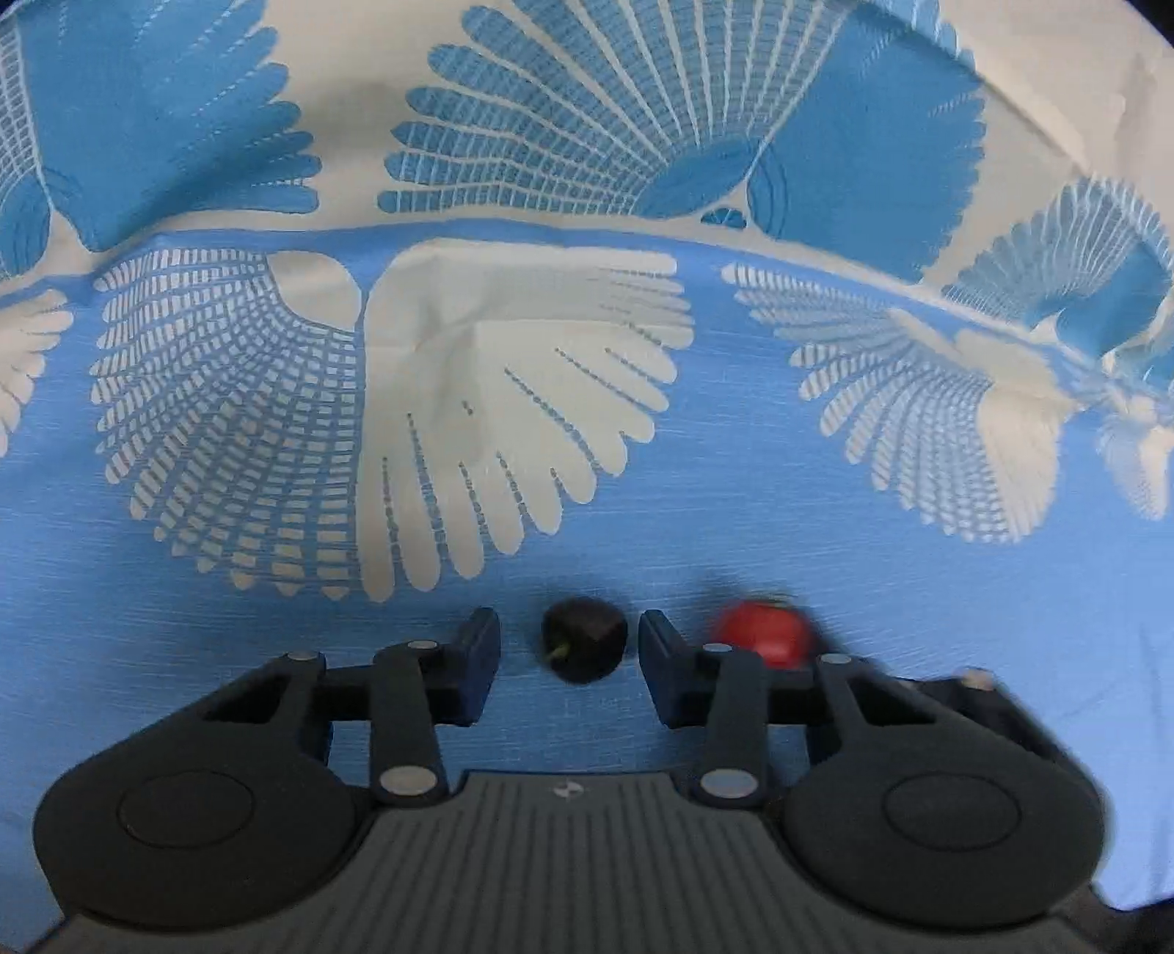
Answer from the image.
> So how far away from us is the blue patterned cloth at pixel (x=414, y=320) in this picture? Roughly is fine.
188 millimetres
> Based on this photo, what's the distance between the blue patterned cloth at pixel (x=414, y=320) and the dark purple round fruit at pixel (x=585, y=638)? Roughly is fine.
127 millimetres
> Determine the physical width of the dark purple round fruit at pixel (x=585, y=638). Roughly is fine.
26 millimetres
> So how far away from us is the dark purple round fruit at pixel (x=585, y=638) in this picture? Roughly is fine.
160 millimetres
